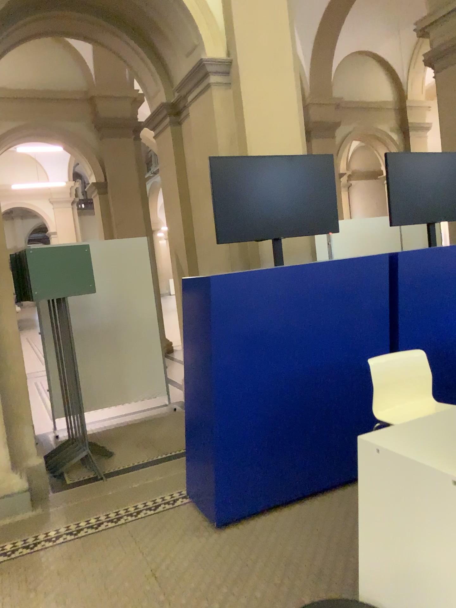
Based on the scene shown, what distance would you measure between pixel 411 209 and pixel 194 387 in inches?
84.6

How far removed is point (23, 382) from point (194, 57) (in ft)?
9.75

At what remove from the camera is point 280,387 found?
10.0 ft

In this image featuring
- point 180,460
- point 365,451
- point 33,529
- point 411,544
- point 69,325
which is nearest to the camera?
point 411,544

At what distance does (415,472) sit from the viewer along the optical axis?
1.47 meters

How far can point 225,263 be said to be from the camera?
14.5ft

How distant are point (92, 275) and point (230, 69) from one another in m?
2.06

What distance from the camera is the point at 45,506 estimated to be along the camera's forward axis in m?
3.49

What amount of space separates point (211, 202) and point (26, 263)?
1737 millimetres

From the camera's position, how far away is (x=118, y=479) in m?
3.79

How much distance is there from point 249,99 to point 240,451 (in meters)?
2.85

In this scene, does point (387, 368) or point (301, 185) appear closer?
point (387, 368)

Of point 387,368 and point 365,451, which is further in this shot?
point 387,368

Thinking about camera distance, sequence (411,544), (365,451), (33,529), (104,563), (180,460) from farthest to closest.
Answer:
(180,460) > (33,529) > (104,563) > (365,451) > (411,544)

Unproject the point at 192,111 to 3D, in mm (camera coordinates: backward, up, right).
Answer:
(-4488, 1693, -324)

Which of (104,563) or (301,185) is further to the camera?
(301,185)

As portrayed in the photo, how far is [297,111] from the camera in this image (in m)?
4.45

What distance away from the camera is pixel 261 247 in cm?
412

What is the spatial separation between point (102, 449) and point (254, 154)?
2844mm

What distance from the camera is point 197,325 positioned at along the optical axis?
3.00m

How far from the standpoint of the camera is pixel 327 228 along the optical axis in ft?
11.4

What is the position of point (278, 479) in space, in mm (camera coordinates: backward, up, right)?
(-3076, -1081, 298)

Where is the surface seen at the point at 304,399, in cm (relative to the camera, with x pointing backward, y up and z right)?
(-313, -60, 46)
